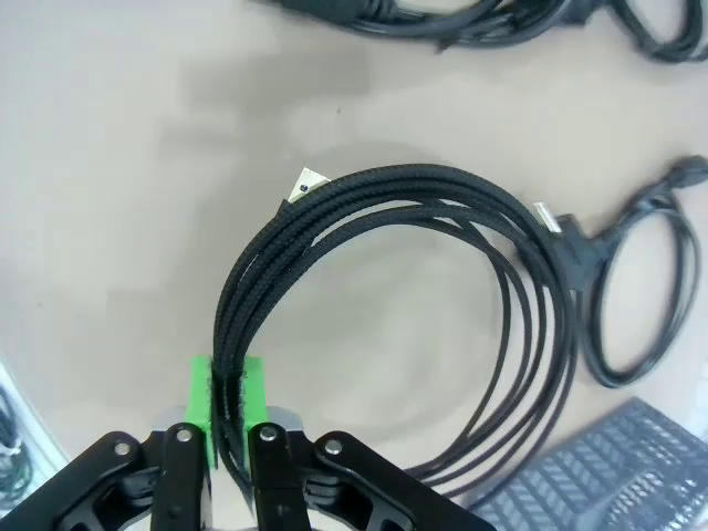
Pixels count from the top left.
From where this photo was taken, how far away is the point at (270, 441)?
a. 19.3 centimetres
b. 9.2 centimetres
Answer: b.
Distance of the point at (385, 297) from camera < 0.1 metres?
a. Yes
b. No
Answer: b.
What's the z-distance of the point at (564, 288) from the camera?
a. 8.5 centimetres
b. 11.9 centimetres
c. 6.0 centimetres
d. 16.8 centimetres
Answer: d.
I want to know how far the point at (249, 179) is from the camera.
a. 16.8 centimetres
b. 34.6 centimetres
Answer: a.
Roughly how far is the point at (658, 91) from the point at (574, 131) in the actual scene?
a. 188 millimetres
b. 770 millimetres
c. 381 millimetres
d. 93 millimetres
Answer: d.
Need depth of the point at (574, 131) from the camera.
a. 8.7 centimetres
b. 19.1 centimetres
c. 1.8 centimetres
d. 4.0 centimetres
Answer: b.
